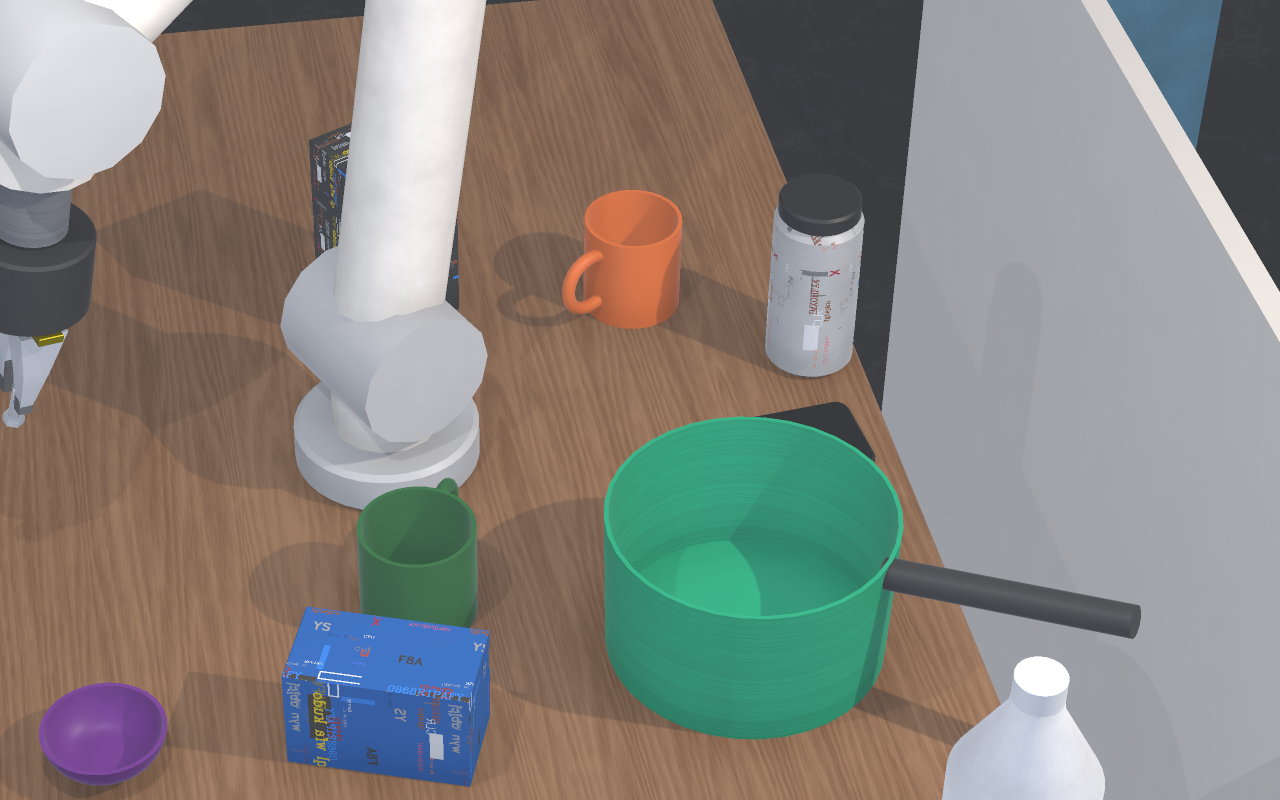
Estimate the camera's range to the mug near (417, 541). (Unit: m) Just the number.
2.09
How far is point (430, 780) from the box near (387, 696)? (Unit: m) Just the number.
0.08
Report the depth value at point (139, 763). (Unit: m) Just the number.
1.92
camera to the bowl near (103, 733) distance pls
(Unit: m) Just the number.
1.97
